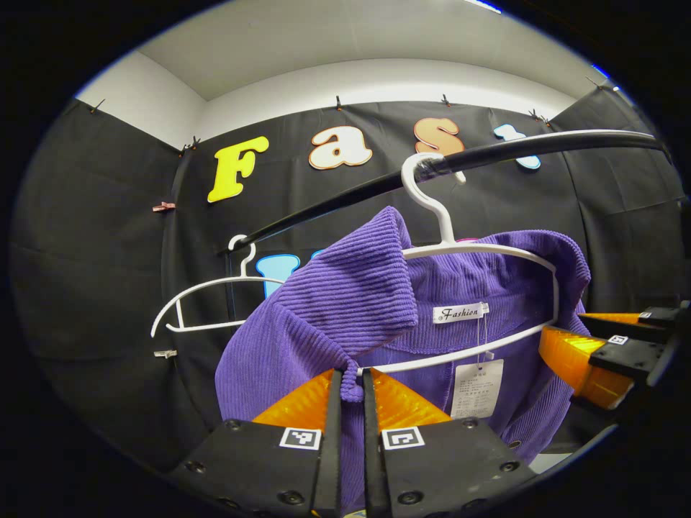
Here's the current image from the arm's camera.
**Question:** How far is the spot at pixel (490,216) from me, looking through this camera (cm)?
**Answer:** It's about 65.5 centimeters away.

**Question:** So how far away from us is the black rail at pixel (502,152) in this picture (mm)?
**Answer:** I'd estimate 130 millimeters.

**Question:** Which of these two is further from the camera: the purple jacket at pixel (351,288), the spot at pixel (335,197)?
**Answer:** The spot at pixel (335,197) is deeper.

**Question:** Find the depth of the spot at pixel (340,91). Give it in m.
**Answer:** Around 0.852 meters.

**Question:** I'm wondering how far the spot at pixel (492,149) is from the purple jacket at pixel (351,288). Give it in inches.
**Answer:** About 6.4 inches apart.

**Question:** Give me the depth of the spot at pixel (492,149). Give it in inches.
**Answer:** About 5.3 inches.

